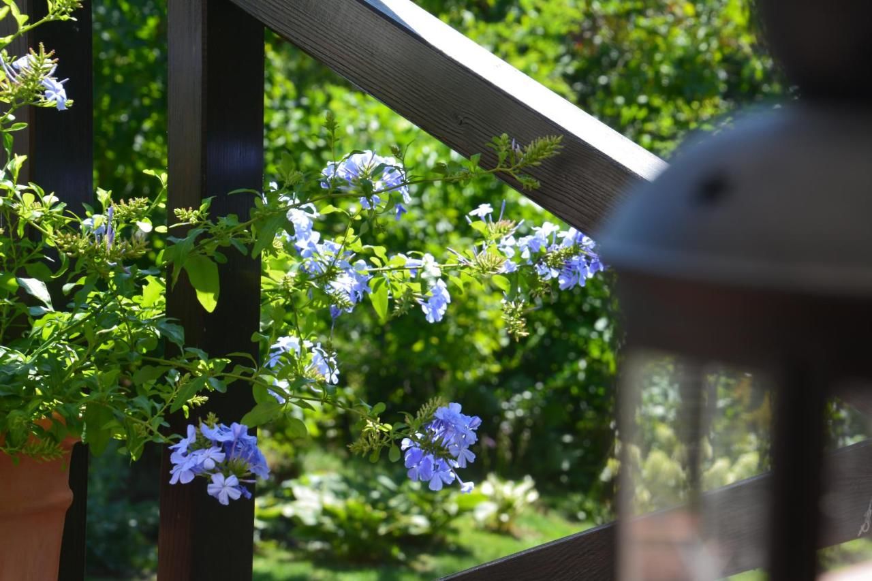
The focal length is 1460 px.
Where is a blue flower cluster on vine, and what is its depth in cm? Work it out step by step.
Position in the image: (219, 460)
Opposite edges: (170, 448), (268, 468)
Size in the image = √((268 - 170)² + (468 - 448)²) = 100 px
Physical size ≈ 8.0 cm
Distance from the camera = focal length · physical size / size in the image = 1460 · 8.0 / 100 = 116.8 cm
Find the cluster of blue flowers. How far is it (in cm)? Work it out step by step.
Position in the image: (543, 248)
Opposite edges: (466, 218), (599, 270)
Size in the image = √((599 - 466)² + (270 - 218)²) = 143 px
Physical size ≈ 13.1 cm
Distance from the camera = focal length · physical size / size in the image = 1460 · 13.1 / 143 = 133.7 cm
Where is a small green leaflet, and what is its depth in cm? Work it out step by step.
Position in the image: (203, 280)
Opposite edges: (195, 254), (212, 310)
Size in the image = √((212 - 195)² + (310 - 254)²) = 59 px
Physical size ≈ 4.9 cm
Distance from the camera = focal length · physical size / size in the image = 1460 · 4.9 / 59 = 121.3 cm
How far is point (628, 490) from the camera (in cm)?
79.9
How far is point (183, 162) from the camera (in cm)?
128.7
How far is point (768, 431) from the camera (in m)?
0.744
